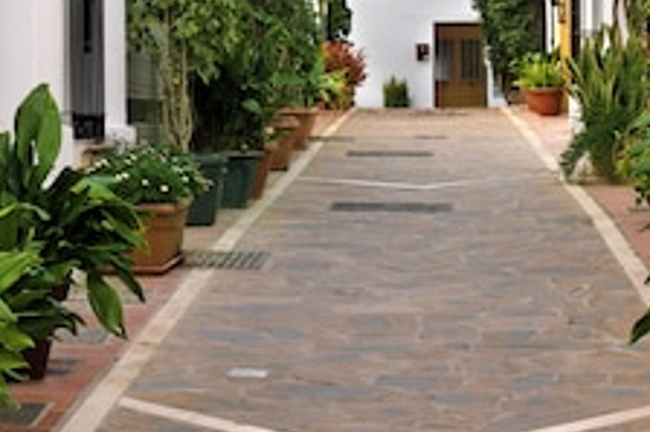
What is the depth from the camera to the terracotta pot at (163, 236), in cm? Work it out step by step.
Opposite edges: (164, 203), (156, 276)
True span parallel to the image plane: about 36.0 cm
Span in the image = sqrt((164 - 156)^2 + (276 - 203)^2) = 73 px
Focal length: about 2130 px
Distance = focal length * true span / span in the image = 2130 * 36.0 / 73 = 1050.4 cm
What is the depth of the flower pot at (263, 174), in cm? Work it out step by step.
Opposite edges: (265, 149), (257, 200)
True span parallel to the image plane: about 36.2 cm
Span in the image = sqrt((265 - 257)^2 + (200 - 149)^2) = 52 px
Distance = focal length * true span / span in the image = 2130 * 36.2 / 52 = 1482.8 cm
